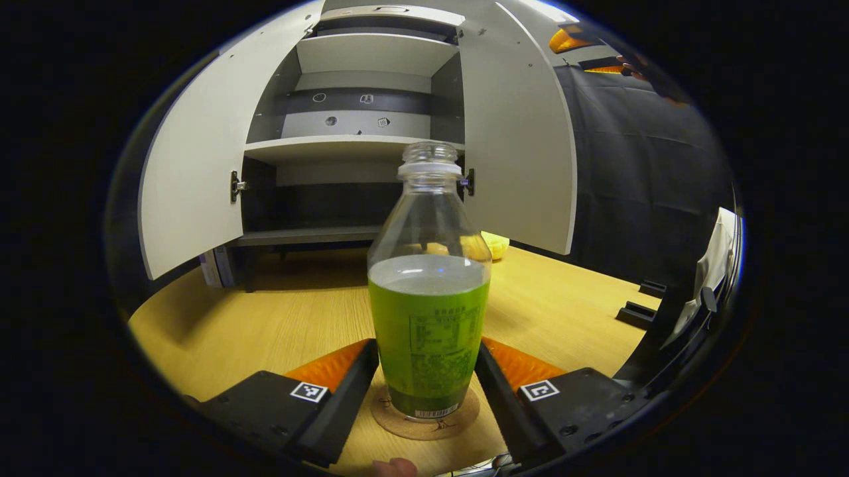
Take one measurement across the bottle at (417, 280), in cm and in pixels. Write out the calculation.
True size ≈ 5.8 cm
Edges: (368, 280), (489, 280)
Apparent size = 489 − 368 = 121 px
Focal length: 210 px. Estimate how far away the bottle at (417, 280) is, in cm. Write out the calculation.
Distance from the camera = focal length × true size ÷ apparent size = 210 × 5.8 ÷ 121 = 10.1 cm
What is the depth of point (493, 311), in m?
0.338
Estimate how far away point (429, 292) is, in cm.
8.7
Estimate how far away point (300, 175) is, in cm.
53.5
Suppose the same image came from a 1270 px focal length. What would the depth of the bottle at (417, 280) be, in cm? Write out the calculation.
Distance from the camera = focal length × true size ÷ apparent size = 1270 × 5.8 ÷ 121 = 60.9 cm
